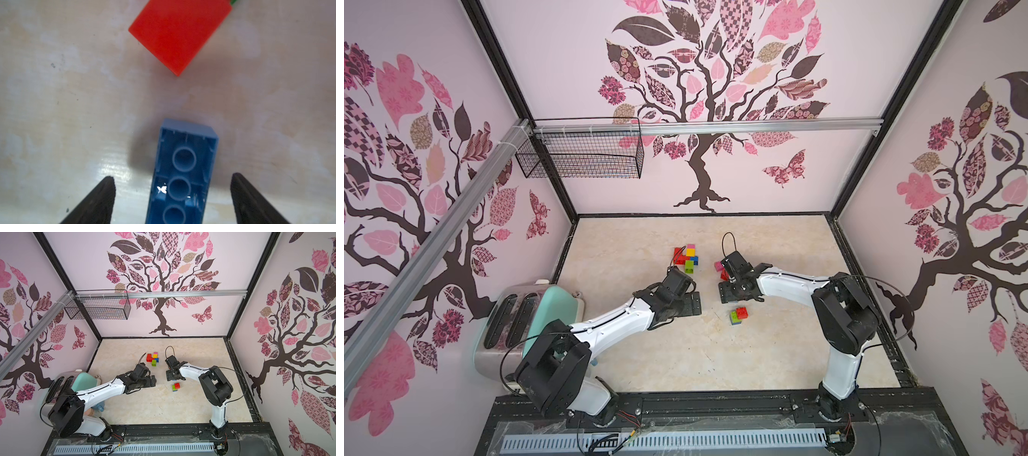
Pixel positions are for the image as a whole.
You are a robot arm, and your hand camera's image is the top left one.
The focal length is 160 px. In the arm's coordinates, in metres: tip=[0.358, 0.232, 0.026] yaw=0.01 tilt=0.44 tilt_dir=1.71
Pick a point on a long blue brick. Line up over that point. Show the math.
Long blue brick: at (184, 162)
Going straight down, the gripper lands at: (173, 184)
Offset right in the picture ~ 0.006 m
Offset up in the picture ~ 0.015 m
Picture right, in the arm's axes = (cos(yaw), sin(yaw)) = (cos(0.01), sin(0.01)) = (1.000, 0.010)
Picture up, in the arm's axes = (-sin(yaw), cos(yaw)) = (-0.010, 1.000)
Move = offset right * picture right + offset up * picture up = 0.006 * (1.000, 0.010) + 0.015 * (-0.010, 1.000) = (0.006, 0.015) m
Target = tip + move = (0.358, 0.232) + (0.006, 0.015) = (0.364, 0.247) m
Length of the move = sqrt(0.006**2 + 0.015**2) = 0.016 m
Lined up already (within 0.02 m)? 0.016 < 0.02, so yes
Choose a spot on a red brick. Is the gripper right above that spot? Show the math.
Red brick: at (180, 21)
Going straight down, the gripper lands at: (173, 184)
Offset right in the picture ~ 0.004 m
Offset up in the picture ~ 0.084 m
Picture right, in the arm's axes = (cos(yaw), sin(yaw)) = (cos(0.01), sin(0.01)) = (1.000, 0.010)
Picture up, in the arm's axes = (-sin(yaw), cos(yaw)) = (-0.010, 1.000)
Move = offset right * picture right + offset up * picture up = 0.004 * (1.000, 0.010) + 0.084 * (-0.010, 1.000) = (0.003, 0.084) m
Target = tip + move = (0.358, 0.232) + (0.003, 0.084) = (0.361, 0.316) m
Length of the move = sqrt(0.003**2 + 0.084**2) = 0.084 m
Lined up (within 0.02 m)? 0.084 >= 0.02, so no
